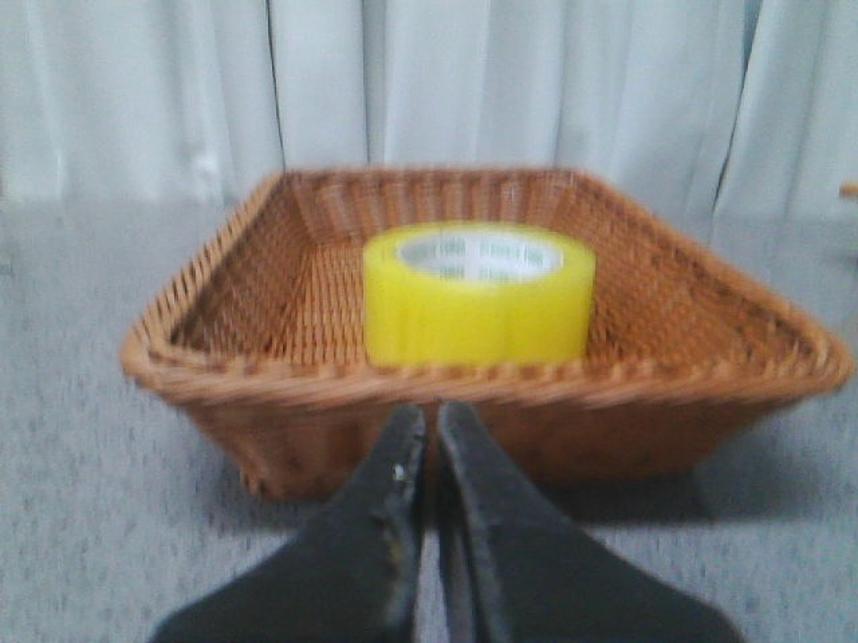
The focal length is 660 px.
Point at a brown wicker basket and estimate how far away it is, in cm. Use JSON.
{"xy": [248, 342], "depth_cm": 29.9}
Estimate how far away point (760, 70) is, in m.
0.611
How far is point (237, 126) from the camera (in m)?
0.623
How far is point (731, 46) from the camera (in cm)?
60.4
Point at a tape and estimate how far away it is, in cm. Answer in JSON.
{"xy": [457, 294], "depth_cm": 27.5}
